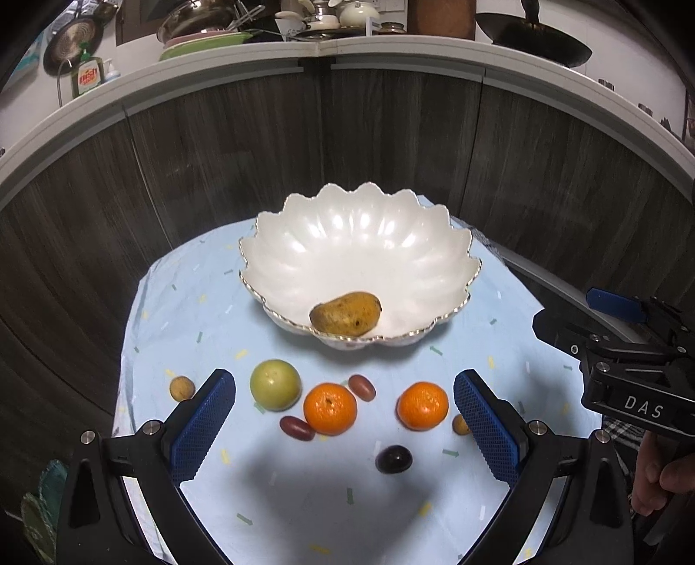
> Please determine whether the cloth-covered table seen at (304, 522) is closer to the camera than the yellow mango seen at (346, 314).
Yes
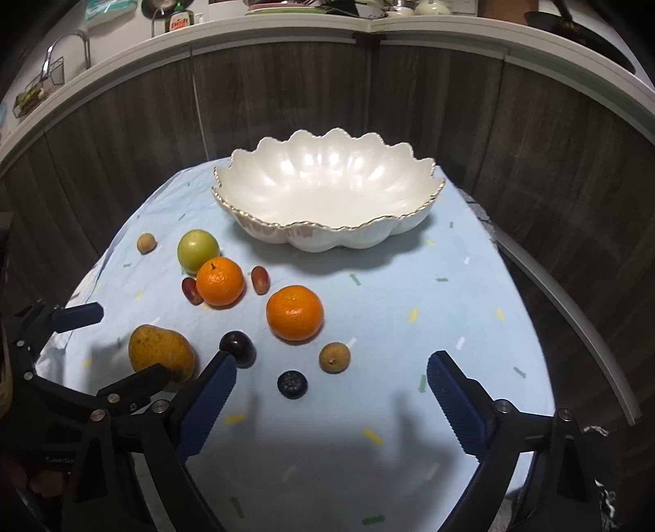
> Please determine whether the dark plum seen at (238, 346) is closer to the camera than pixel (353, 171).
Yes
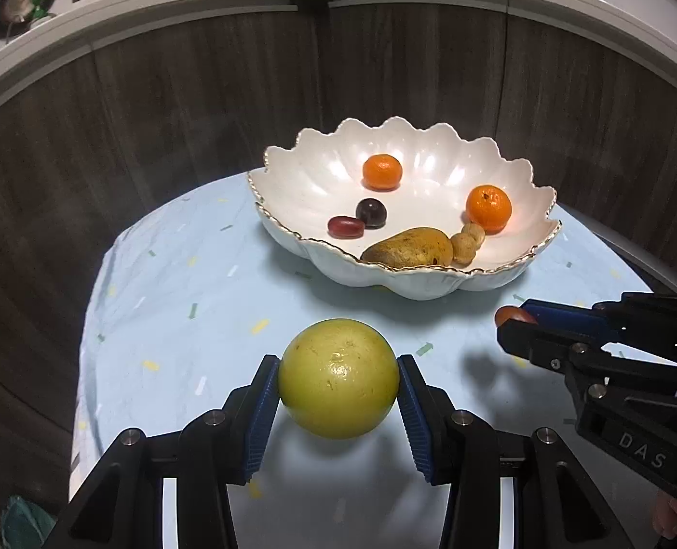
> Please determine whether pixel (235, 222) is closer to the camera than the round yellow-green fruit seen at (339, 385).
No
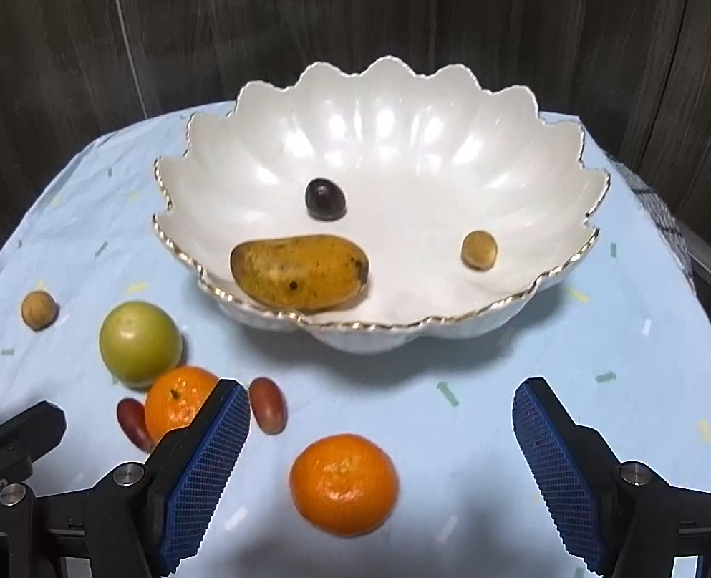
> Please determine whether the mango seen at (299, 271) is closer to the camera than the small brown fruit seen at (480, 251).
Yes
